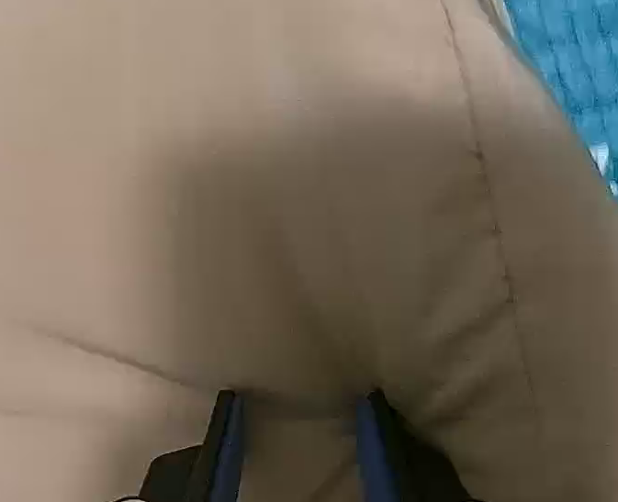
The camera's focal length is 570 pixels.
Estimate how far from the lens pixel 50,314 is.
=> around 13.7 cm
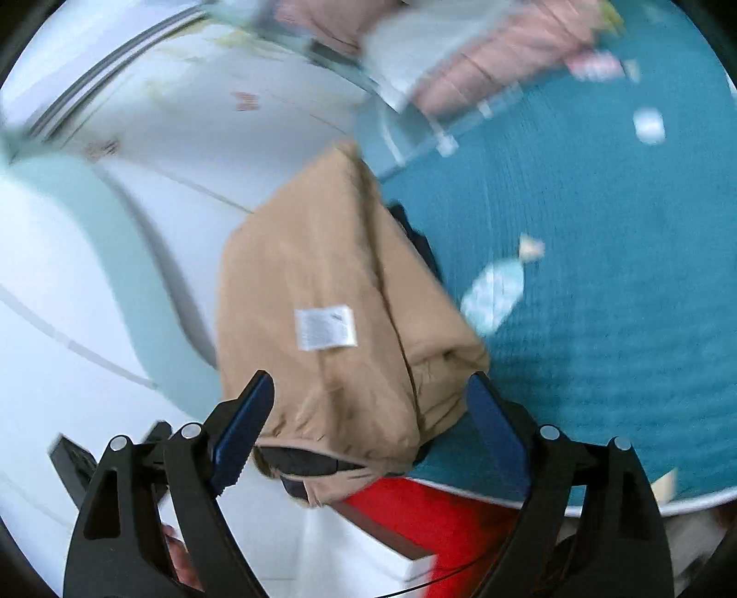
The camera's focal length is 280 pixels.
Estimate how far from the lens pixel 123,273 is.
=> around 39.5 cm
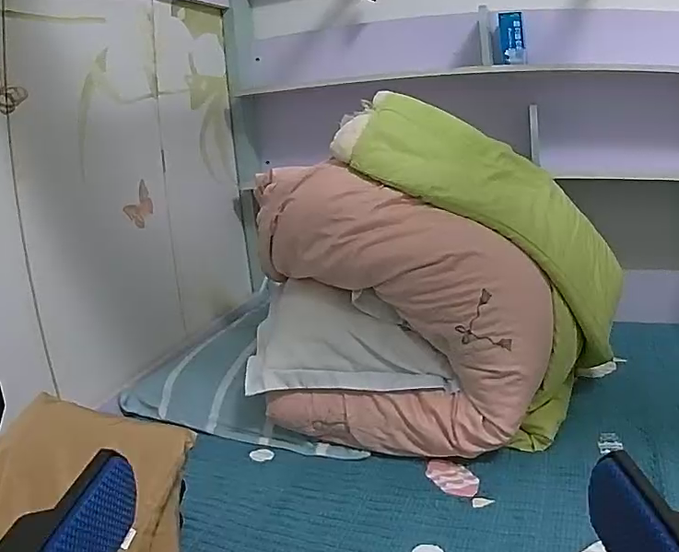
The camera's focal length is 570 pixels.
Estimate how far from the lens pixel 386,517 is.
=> around 75.2 cm
